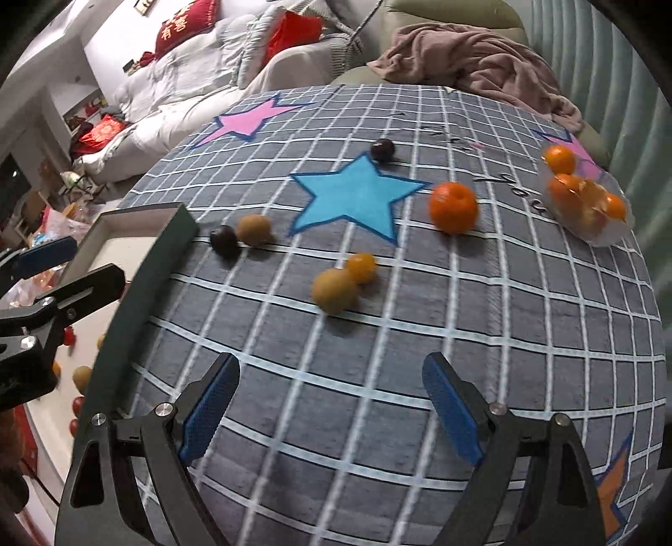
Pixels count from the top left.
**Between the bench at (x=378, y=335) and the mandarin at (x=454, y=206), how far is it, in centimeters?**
Somewhere around 10.1 centimeters.

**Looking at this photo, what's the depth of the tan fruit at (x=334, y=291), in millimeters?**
The depth is 145 millimeters.

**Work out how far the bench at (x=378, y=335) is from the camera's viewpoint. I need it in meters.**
Looks like 0.146 meters.

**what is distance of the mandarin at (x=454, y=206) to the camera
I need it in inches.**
Looks like 6.1 inches.

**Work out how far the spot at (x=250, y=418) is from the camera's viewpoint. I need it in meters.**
0.131 meters, roughly.

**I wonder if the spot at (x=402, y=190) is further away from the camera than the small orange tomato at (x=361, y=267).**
yes

